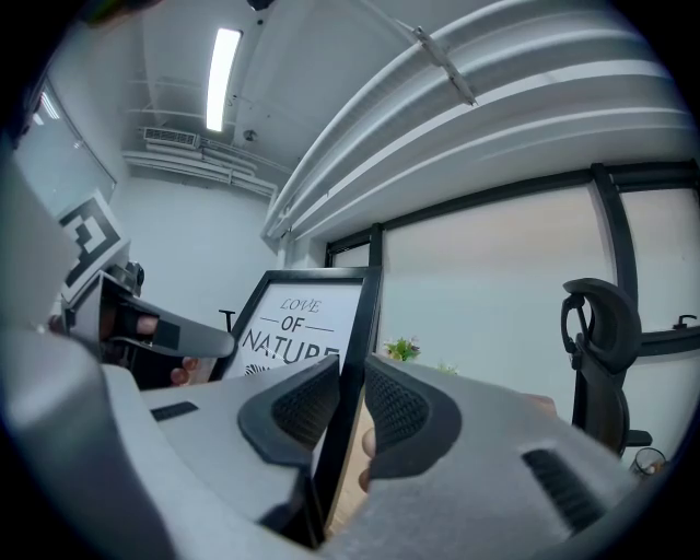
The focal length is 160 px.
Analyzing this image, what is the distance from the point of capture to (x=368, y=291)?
0.129 meters

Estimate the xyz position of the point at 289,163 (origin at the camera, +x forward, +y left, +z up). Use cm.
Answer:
(248.9, 111.7, 196.0)

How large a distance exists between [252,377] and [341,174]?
1.353 m

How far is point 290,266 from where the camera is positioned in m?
2.646

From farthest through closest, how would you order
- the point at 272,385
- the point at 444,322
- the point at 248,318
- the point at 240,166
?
the point at 240,166, the point at 444,322, the point at 248,318, the point at 272,385

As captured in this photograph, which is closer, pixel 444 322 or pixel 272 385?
pixel 272 385

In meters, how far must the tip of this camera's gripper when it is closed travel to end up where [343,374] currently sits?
0.017

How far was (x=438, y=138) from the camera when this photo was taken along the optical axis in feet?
2.405

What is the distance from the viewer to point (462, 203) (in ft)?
3.097

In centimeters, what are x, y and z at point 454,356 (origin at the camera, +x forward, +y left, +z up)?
(88.9, -65.1, -52.4)

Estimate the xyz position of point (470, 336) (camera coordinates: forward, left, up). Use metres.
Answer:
(0.834, -0.715, -0.376)

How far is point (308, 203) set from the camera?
63.40 inches

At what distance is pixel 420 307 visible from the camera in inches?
45.05

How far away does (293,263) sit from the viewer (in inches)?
101.30

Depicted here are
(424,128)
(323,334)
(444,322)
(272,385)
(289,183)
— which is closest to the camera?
(272,385)

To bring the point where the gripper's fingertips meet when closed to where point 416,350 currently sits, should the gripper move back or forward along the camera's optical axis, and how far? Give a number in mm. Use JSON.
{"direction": "forward", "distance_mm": 523}

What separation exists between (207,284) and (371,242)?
2531mm

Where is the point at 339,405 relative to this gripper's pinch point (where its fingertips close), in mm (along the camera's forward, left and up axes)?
(-12, 2, -37)

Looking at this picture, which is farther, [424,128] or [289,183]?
[289,183]

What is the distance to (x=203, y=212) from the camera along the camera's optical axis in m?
2.054

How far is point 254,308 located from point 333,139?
1.075 m

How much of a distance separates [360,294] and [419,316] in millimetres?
1160

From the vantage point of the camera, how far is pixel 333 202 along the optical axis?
5.227 feet

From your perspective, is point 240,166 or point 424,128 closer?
point 424,128

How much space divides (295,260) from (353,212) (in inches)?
56.96

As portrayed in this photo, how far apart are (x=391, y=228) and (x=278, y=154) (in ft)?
7.885

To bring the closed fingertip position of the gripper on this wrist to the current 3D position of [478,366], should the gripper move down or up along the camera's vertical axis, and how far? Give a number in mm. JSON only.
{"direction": "down", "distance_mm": 498}
